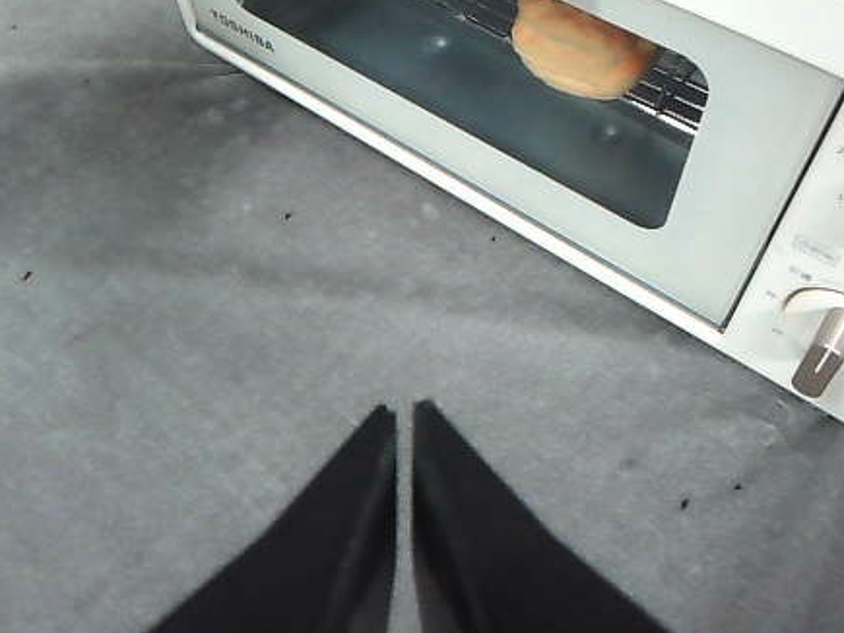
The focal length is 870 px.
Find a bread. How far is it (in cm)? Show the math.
Location: (575, 51)
Endpoints: (515, 25), (636, 80)
Size in pixels = √((636 - 515)² + (80 - 25)²) = 133 px
Real size ≈ 4.8 cm
Distance from the camera = focal length × real size / size in pixels = 870 × 4.8 / 133 = 31.4 cm
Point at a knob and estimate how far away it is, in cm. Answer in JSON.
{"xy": [839, 333], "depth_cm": 27.1}
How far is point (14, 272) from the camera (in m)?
0.411
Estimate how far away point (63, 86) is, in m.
0.478
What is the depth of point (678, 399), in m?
0.359
